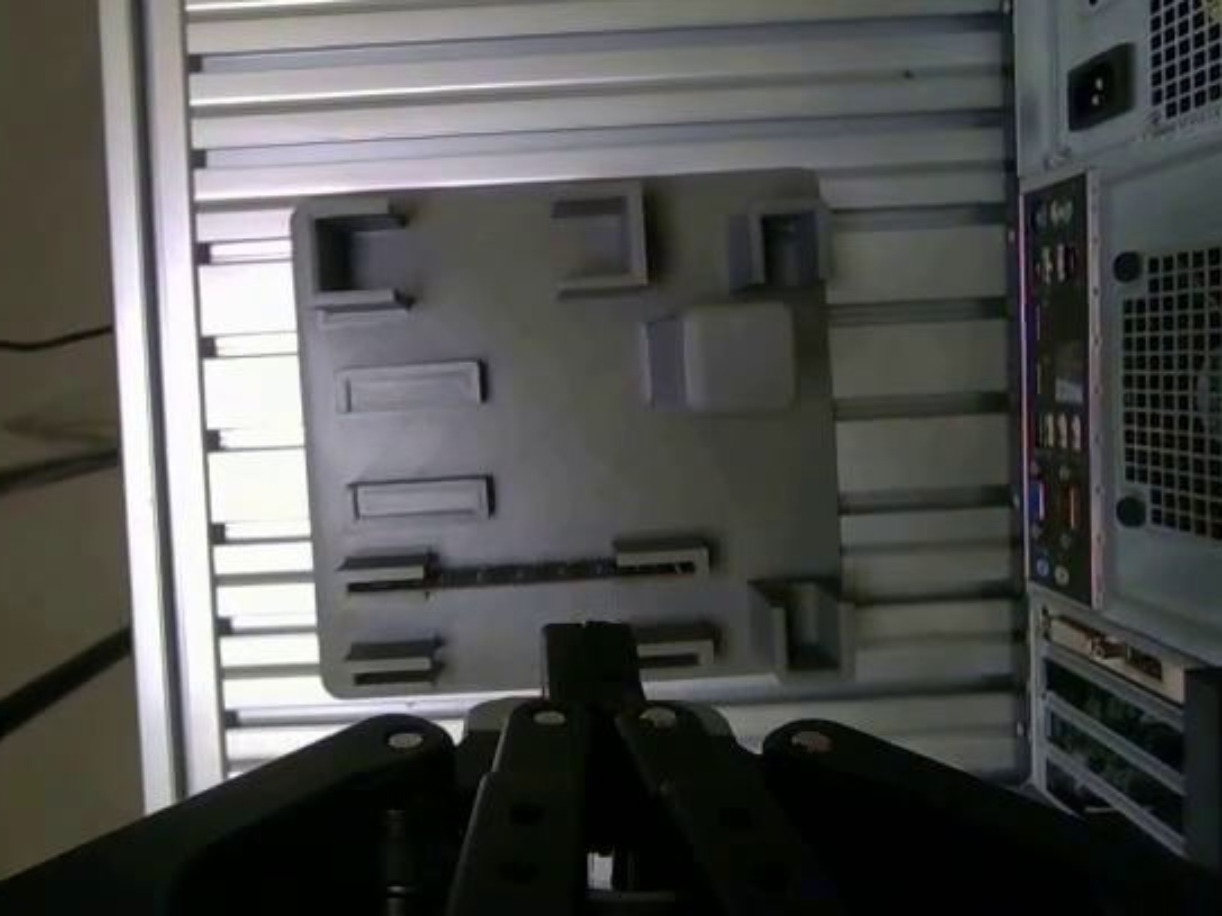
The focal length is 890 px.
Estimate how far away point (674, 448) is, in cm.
36.4
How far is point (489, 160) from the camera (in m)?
0.370
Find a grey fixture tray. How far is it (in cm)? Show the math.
Location: (570, 388)
Edge pixels: (309, 450), (831, 423)
Size in the image = √((831 − 309)² + (450 − 423)²) = 523 px
Actual size ≈ 21.5 cm
Distance = focal length × actual size ÷ size in the image = 890 × 21.5 ÷ 523 = 36.6 cm
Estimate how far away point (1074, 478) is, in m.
0.324
